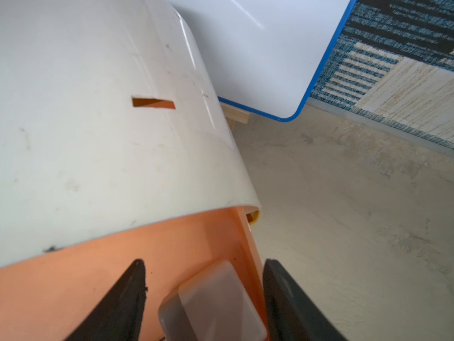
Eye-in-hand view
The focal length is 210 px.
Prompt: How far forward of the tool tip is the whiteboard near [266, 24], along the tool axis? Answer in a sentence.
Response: The forward distance from the fingertips along the approach axis to the whiteboard near [266, 24] is 21.3 cm.

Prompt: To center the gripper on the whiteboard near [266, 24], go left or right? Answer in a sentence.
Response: For alignment with the whiteboard near [266, 24], the direction of travel is right.

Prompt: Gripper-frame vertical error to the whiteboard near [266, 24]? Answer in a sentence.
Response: The up/down move of the end effector in its own frame that lines it up with the whiteboard near [266, 24] is 11.0 cm up.

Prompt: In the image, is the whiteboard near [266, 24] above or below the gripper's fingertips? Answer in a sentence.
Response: In the image, the whiteboard near [266, 24] is above the gripper's fingertips.

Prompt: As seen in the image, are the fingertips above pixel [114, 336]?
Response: Yes.

